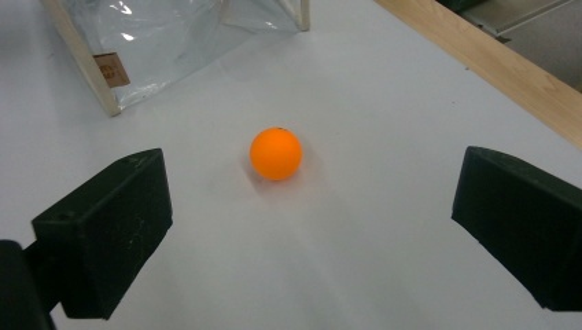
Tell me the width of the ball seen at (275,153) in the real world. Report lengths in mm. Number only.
40
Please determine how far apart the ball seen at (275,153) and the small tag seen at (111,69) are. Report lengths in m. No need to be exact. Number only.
0.16
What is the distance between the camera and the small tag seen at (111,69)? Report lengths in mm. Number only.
245
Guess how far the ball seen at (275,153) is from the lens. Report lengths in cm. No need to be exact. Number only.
21
